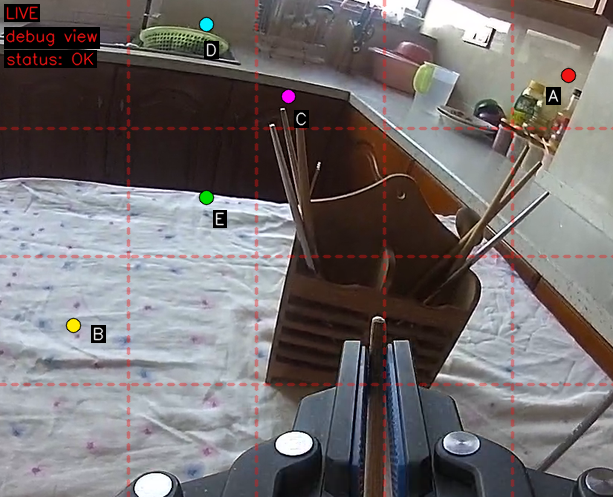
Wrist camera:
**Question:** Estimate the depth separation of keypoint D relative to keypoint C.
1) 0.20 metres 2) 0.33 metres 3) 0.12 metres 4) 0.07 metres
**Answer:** 2

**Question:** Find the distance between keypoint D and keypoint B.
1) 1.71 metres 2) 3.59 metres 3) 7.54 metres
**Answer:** 1

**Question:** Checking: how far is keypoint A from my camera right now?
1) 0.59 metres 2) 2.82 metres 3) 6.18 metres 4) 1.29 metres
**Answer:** 4

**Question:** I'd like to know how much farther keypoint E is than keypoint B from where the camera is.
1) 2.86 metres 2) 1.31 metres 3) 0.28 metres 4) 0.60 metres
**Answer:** 3

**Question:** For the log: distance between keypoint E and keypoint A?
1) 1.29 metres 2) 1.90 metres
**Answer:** 1

